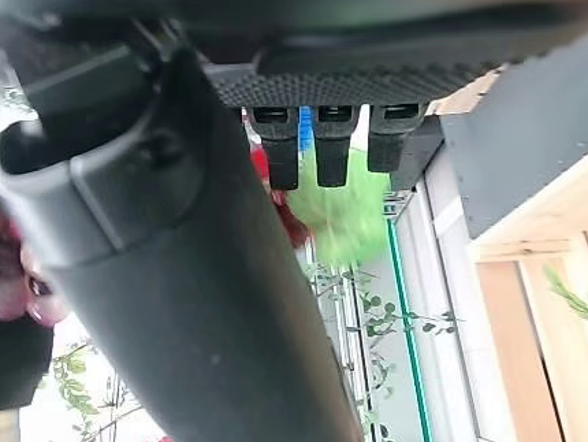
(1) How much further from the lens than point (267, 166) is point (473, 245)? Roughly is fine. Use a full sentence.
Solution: Relative to the camera, point (473, 245) is deeper than point (267, 166) by 39 cm.
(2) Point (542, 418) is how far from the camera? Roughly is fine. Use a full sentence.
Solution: From the lens, point (542, 418) is about 51 cm away.
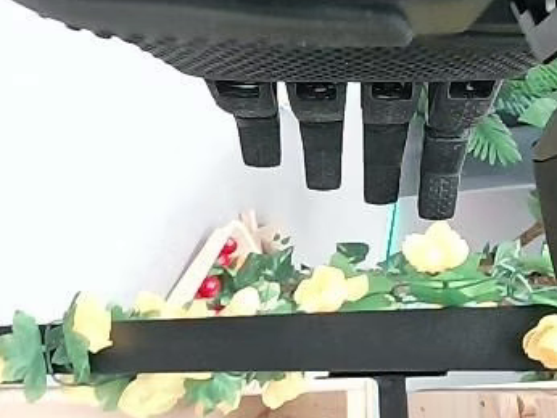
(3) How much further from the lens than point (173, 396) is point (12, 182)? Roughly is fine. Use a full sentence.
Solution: Relative to the camera, point (12, 182) is deeper than point (173, 396) by 57 cm.
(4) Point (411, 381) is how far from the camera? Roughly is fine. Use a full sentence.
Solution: From the lens, point (411, 381) is about 21 cm away.
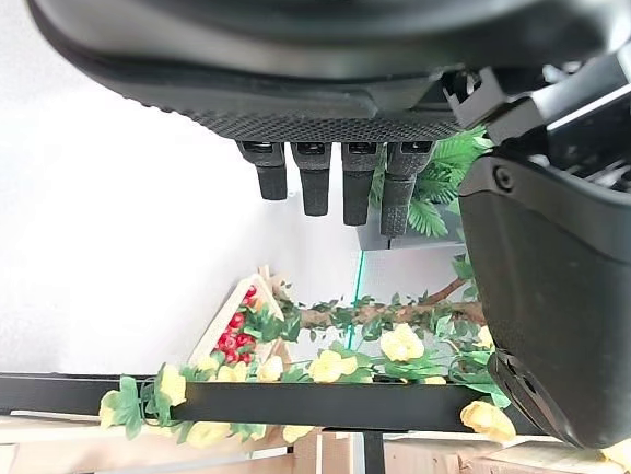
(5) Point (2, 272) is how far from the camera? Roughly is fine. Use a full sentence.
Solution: From the lens, point (2, 272) is about 64 cm away.
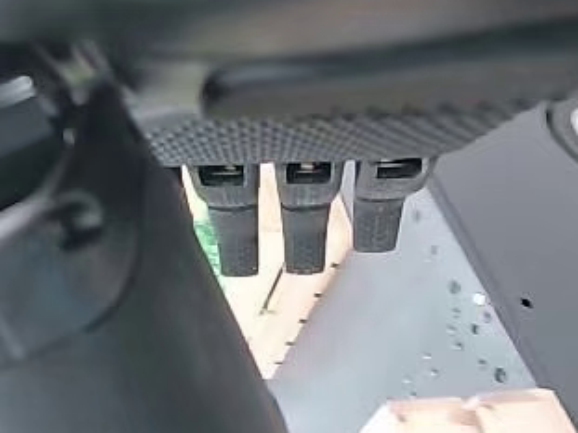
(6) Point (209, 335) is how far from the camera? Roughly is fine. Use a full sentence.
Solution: From the lens, point (209, 335) is about 6 cm away.
